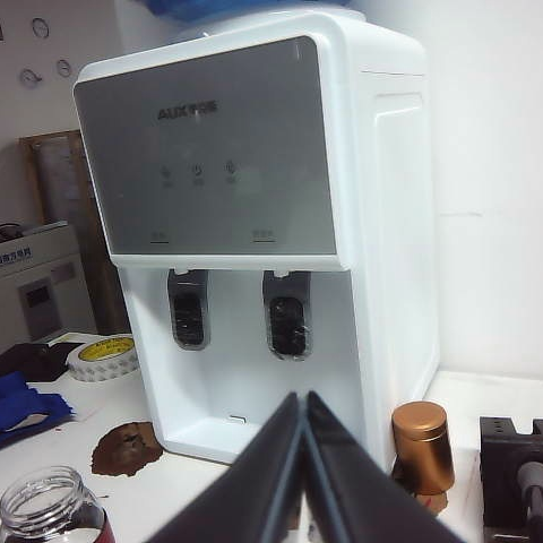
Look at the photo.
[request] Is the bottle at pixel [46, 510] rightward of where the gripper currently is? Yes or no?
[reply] no
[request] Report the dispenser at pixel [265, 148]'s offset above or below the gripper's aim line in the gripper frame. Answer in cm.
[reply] down: 3.5
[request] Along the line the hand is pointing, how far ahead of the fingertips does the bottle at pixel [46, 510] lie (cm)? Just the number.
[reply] 11.5
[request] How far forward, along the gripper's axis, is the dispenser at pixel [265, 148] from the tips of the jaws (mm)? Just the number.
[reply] 294
